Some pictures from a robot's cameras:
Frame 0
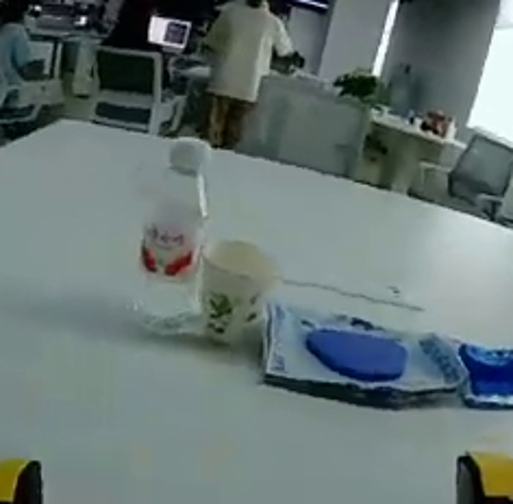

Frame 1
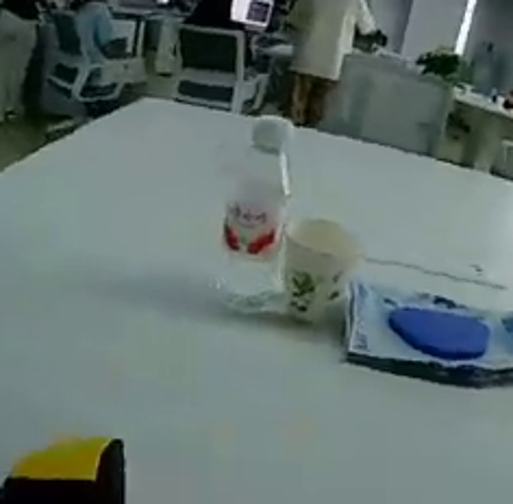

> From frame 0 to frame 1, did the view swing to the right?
No
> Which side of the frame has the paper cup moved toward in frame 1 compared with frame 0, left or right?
Right
